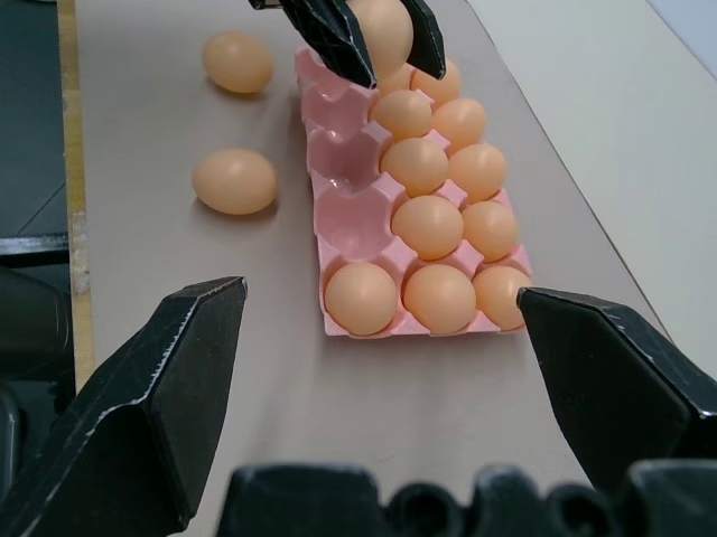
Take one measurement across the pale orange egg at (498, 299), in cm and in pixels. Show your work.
Real span: about 3.4 cm
Edge pixels: (494, 323), (505, 267)
Span in the image = sqrt((505 - 494)^2 + (323 - 267)^2) = 57 px
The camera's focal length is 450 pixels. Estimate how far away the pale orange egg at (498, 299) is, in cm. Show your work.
Distance from the camera = focal length * real span / span in the image = 450 * 3.4 / 57 = 26.8 cm
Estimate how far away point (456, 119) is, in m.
0.317
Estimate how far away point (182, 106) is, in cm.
30.4
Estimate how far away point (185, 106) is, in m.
0.305
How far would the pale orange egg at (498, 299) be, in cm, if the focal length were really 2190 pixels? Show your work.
Distance from the camera = focal length * real span / span in the image = 2190 * 3.4 / 57 = 130.6 cm
